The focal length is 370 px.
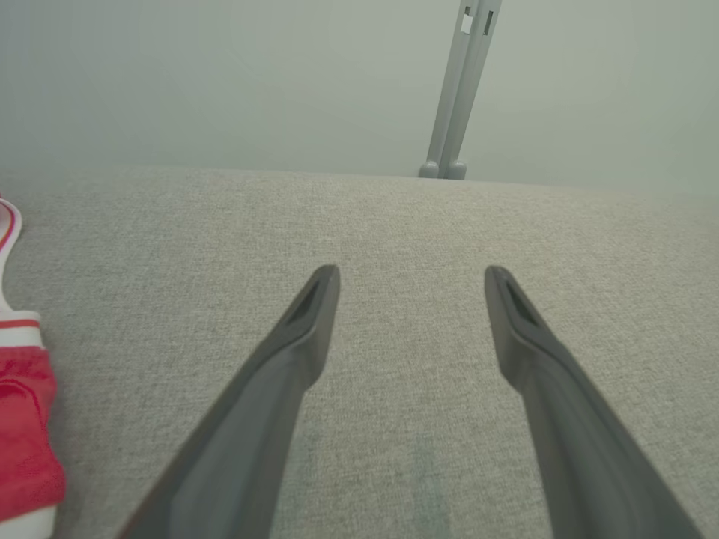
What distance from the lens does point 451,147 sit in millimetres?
673

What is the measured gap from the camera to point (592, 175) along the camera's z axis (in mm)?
778

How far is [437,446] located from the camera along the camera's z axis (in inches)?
5.73

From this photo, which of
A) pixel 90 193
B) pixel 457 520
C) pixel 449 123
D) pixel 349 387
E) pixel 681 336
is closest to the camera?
pixel 457 520

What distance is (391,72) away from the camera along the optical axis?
0.56 m

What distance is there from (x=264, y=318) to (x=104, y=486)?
0.276ft

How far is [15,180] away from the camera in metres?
0.26

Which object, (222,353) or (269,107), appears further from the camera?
(269,107)

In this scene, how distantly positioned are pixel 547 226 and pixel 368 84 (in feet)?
1.33

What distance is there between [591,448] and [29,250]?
0.873 ft

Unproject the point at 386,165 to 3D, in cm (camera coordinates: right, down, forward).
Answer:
(5.2, -19.5, 67.9)

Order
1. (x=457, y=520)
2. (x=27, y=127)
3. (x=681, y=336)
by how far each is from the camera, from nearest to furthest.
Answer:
1. (x=457, y=520)
2. (x=681, y=336)
3. (x=27, y=127)

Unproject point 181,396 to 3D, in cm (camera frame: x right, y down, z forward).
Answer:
(-7.0, 5.0, 15.3)

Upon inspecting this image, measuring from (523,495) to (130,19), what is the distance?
1.984 ft

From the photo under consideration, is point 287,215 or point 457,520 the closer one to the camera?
point 457,520

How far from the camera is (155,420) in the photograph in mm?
145

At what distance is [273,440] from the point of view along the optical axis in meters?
0.07

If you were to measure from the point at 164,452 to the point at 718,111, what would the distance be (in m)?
1.12

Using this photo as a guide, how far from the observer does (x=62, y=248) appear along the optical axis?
21.1 centimetres

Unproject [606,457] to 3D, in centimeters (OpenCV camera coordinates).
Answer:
(4.1, 3.2, 5.7)

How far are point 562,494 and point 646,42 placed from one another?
842mm

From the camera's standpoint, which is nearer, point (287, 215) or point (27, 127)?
point (287, 215)

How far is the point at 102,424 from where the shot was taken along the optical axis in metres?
0.14
